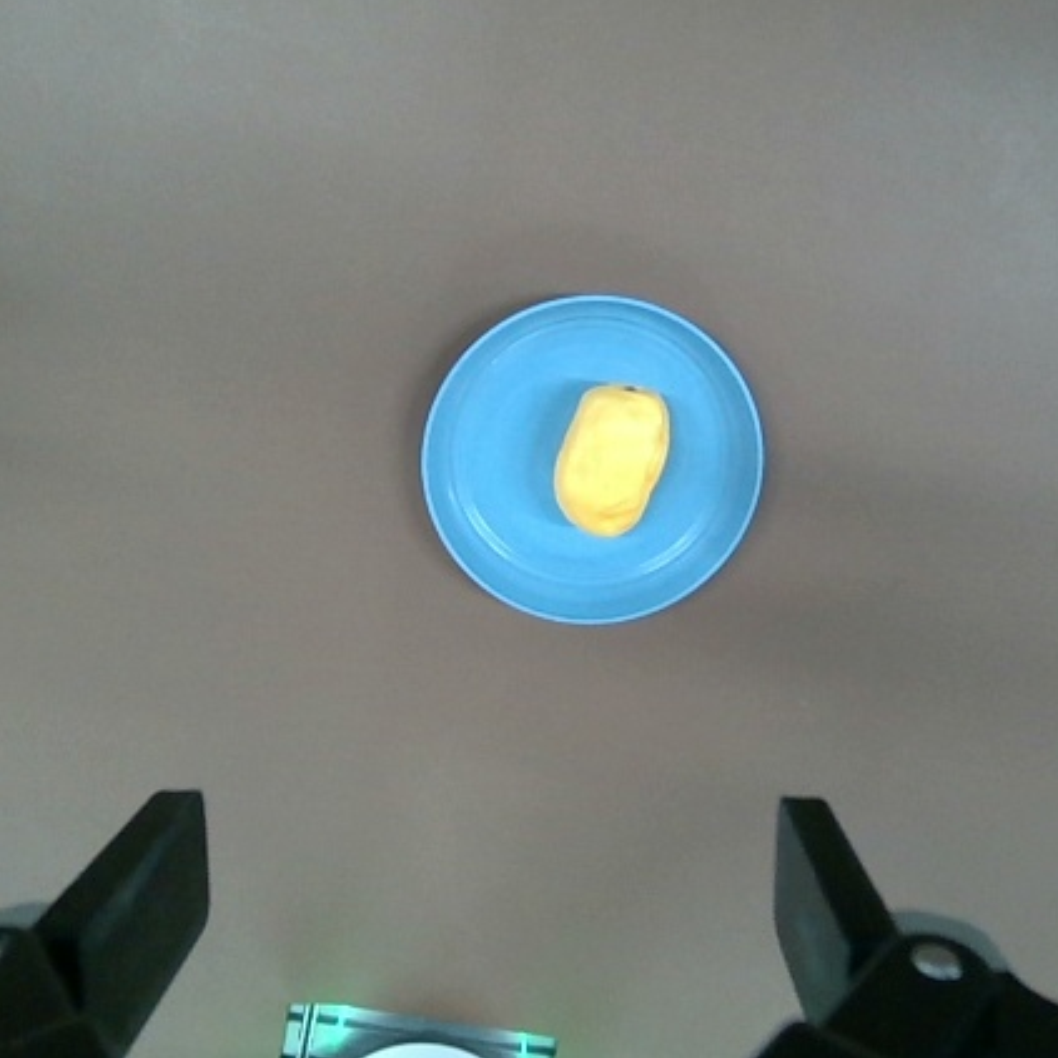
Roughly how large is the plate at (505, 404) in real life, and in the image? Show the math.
True size ~ 19.9 cm
Endpoints: (422, 460), (763, 460)
Size in pixels = 763 - 422 = 341 px
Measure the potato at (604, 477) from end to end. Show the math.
True size ~ 8.5 cm
Endpoints: (584, 531), (637, 390)
Size in pixels = sqrt((637 - 584)**2 + (531 - 390)**2) = 151 px
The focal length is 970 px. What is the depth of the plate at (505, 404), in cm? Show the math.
Depth = focal length * true size / size in pixels = 970 * 19.9 / 341 = 56.6 cm
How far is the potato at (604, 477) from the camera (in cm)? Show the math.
Depth = focal length * true size / size in pixels = 970 * 8.5 / 151 = 54.6 cm
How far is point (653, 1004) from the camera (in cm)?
69.8
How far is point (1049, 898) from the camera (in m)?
0.683
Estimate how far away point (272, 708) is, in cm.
62.3
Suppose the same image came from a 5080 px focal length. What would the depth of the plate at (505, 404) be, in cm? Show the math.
Depth = focal length * true size / size in pixels = 5080 * 19.9 / 341 = 296.5 cm
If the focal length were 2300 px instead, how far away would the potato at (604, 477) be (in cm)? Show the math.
Depth = focal length * true size / size in pixels = 2300 * 8.5 / 151 = 129.5 cm
